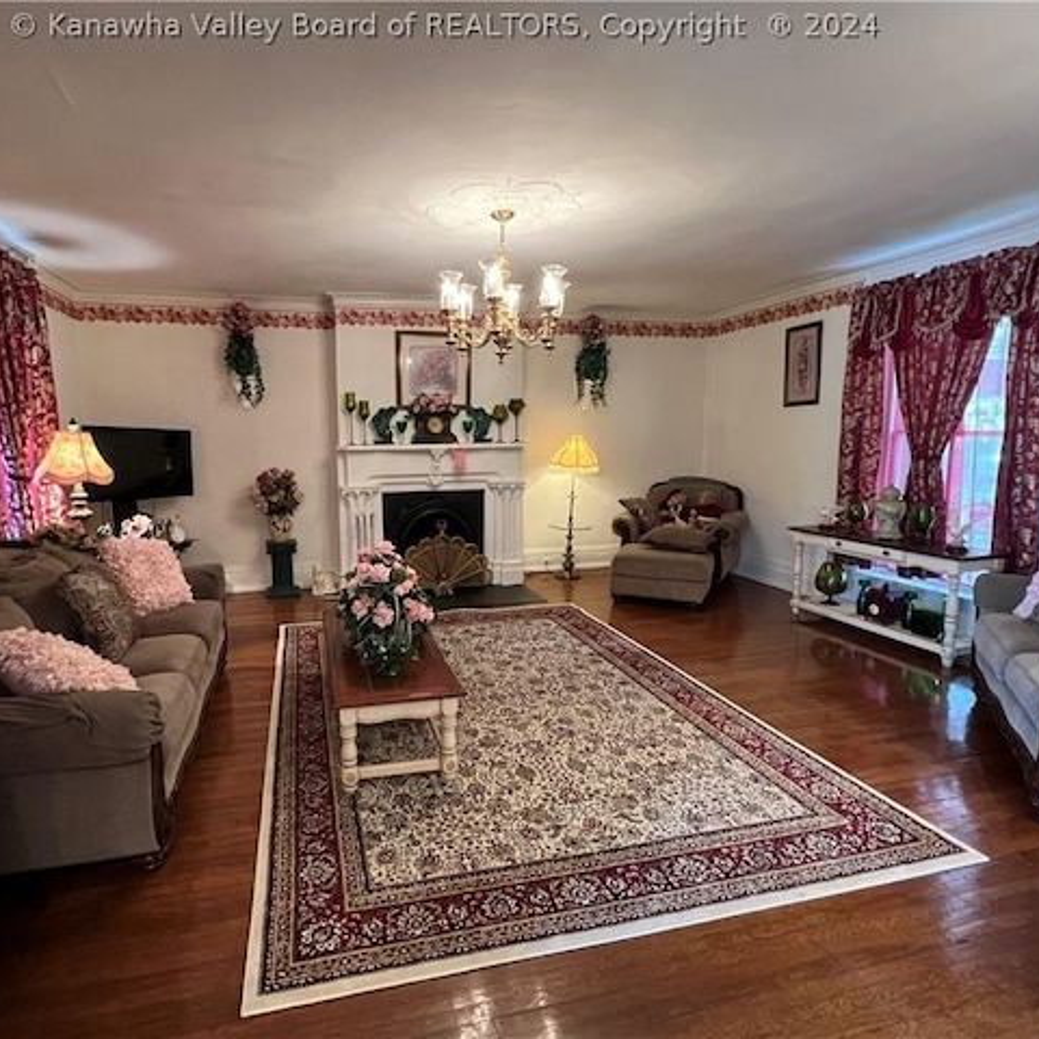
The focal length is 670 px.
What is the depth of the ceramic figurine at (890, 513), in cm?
439.5
